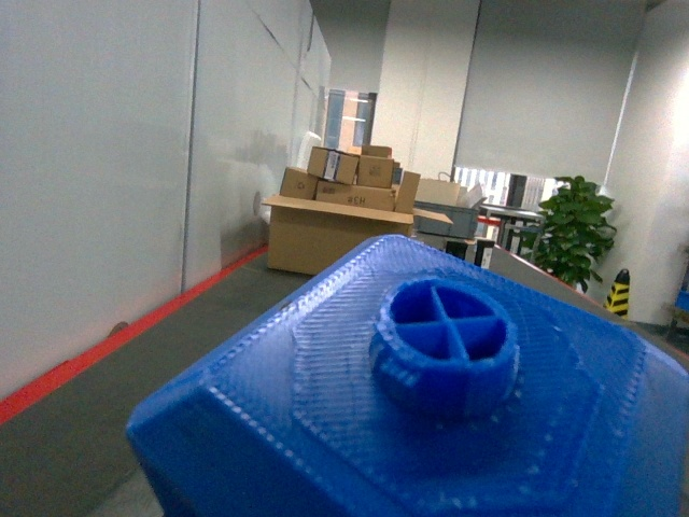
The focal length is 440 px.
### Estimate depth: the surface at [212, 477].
roughly 0.065 metres

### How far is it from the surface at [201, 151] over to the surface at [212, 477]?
roughly 1.191 metres

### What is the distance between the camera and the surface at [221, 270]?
roughly 1.413 metres

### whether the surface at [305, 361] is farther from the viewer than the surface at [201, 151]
no

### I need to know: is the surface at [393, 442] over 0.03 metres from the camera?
yes

